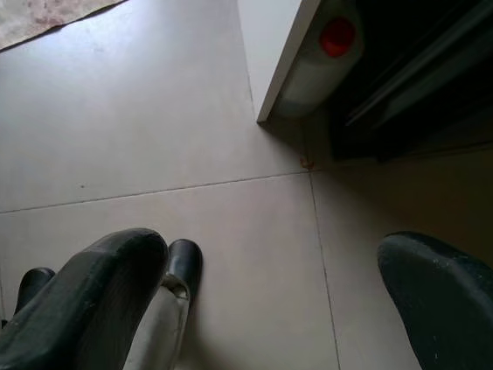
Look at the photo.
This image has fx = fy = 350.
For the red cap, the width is 5 centimeters.
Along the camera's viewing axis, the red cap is 43 centimeters out.
